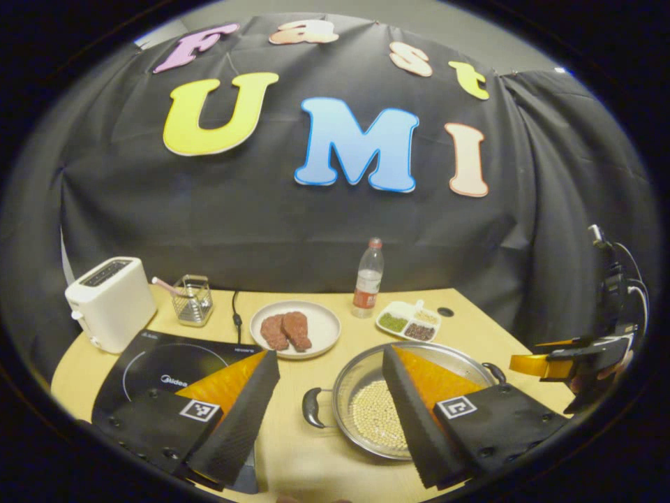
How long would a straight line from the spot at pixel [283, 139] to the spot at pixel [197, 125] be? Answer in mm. Roughly 268 mm
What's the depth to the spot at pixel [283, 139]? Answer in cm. Roughly 52 cm
